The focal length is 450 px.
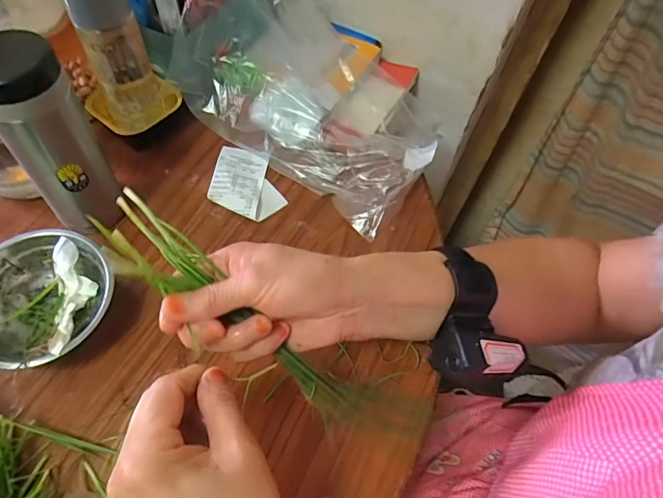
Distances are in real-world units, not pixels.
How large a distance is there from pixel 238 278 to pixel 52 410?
0.209m

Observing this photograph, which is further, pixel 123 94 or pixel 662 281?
pixel 123 94

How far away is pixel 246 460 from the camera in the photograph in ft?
0.755

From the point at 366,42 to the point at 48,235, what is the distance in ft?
1.420

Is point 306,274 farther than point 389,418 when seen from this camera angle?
No

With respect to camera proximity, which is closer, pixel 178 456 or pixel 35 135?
pixel 178 456

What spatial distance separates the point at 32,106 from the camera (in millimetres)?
325

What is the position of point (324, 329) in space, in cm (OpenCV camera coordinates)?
(-0.6, 5.5, 30.2)

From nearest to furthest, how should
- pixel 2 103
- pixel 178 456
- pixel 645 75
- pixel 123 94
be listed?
pixel 178 456 → pixel 2 103 → pixel 123 94 → pixel 645 75

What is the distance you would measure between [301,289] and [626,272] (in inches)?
9.73

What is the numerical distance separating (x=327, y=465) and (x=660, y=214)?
71.8 cm

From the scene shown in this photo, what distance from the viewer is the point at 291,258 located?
0.293 meters

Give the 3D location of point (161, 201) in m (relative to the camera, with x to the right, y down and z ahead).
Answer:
(-0.185, -0.050, 0.475)

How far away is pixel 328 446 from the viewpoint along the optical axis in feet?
1.143

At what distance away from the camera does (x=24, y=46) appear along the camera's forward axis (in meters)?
0.320

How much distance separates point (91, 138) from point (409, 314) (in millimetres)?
310

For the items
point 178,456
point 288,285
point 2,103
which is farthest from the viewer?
point 2,103

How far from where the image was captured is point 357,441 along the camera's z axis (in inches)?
13.74

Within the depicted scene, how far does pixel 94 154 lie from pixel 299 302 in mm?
256

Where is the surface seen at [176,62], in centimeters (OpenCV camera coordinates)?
(-16.7, -19.7, 47.3)

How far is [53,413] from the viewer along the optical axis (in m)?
0.342

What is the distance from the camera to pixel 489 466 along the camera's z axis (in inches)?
17.06

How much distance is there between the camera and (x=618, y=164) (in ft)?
2.358
